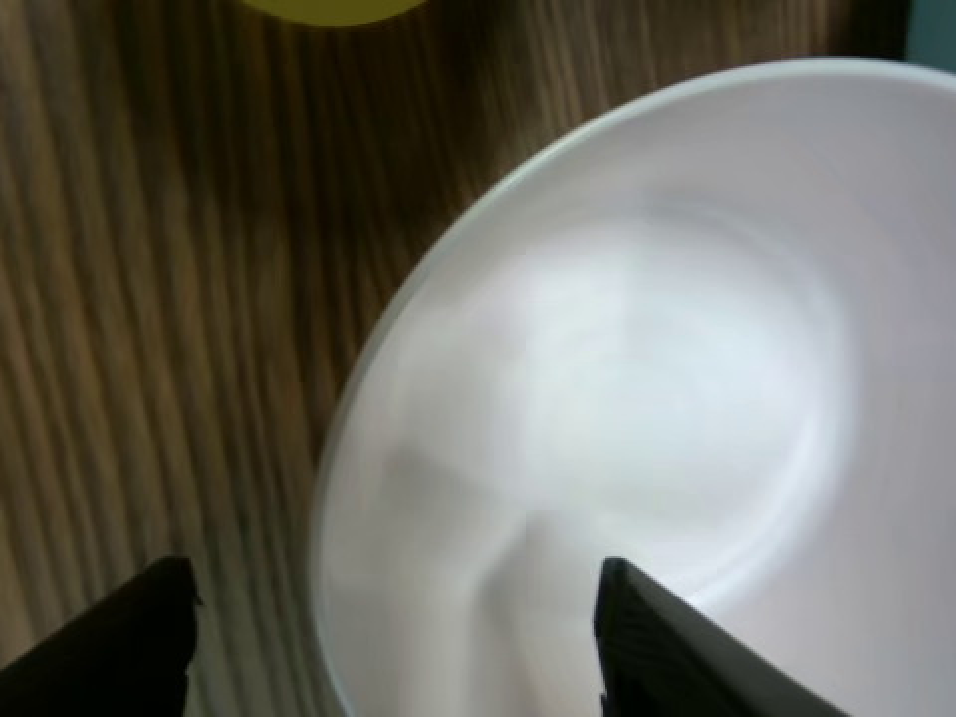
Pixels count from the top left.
Moving forward 0.1 m along where it's aimed, does the hand stay short of the white bowl near <692, 379>? Return JSON.
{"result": false}

Operator check: the white bowl near <692, 379> left or right of TCP? Return JSON.
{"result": "right"}

Is moving up or moving down in the wrist cam view what aims the gripper at the white bowl near <692, 379>? Return JSON.
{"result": "up"}

